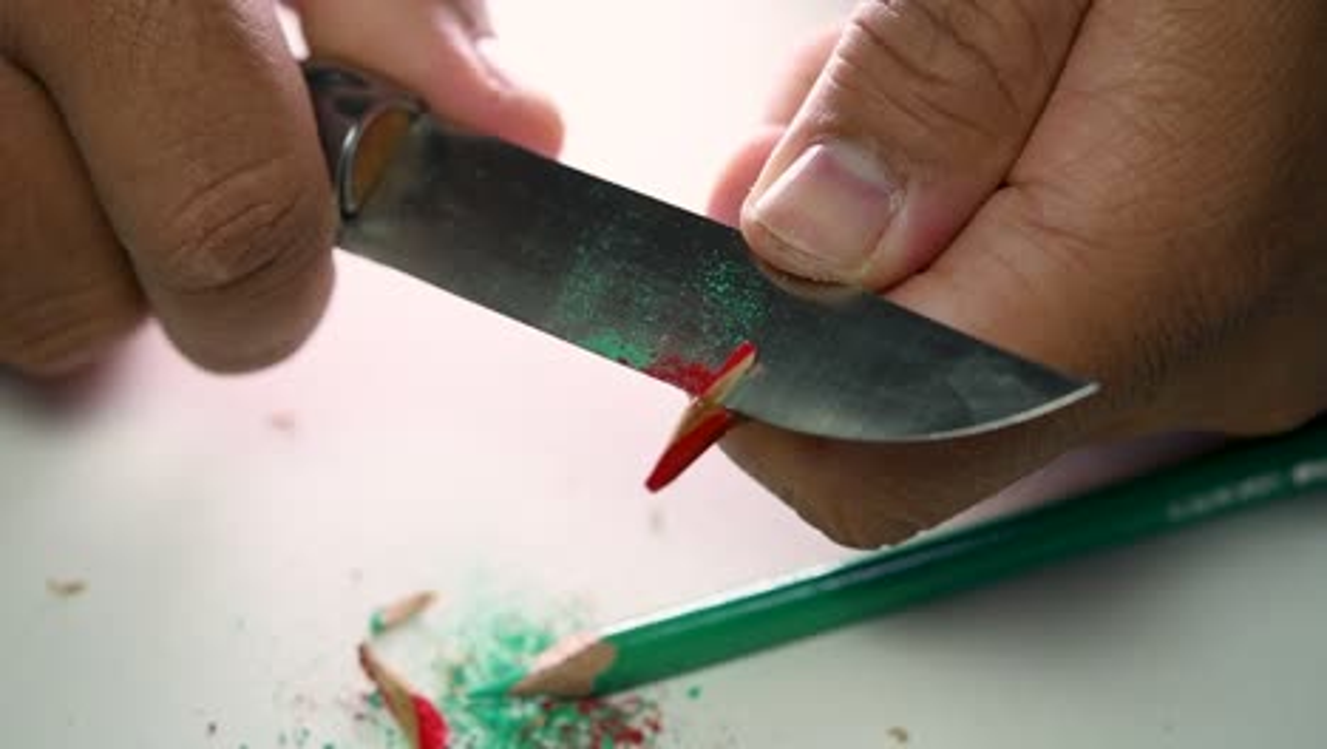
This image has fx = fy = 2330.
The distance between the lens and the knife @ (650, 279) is 9.1 inches.
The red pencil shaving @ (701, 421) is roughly 0.2 inches across.
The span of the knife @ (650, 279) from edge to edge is 0.6 inches.
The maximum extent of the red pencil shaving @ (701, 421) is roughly 0.7 inches.
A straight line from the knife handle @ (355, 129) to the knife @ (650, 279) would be 1.7 inches long.
